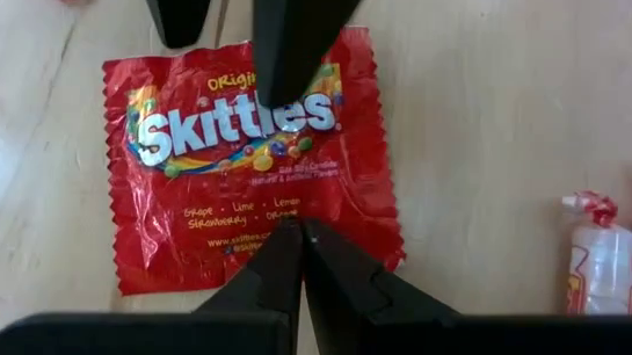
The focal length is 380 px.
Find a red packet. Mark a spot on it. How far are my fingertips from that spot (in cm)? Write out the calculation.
Where the fingertips would meet: pixel (303, 233), depth ~ 11.0 cm
Red packet: pixel (247, 165), depth ~ 9.9 cm
Forward = object depth - fingertip depth = 9.9 - 11.0 = -1.1 cm
Right of the fingertips ~ -1.6 cm
Down from the fingertips ~ -2.0 cm
Straight-line distance = sqrt(forward**2 + right**2 + down**2) = sqrt((-1.1)**2 + (-1.6)**2 + (-2.0)**2) = 2.8 cm
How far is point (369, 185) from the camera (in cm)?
9.5
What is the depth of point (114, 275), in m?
0.100
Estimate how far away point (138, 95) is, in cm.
10.5
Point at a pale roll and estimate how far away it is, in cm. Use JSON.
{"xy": [598, 263], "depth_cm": 8.3}
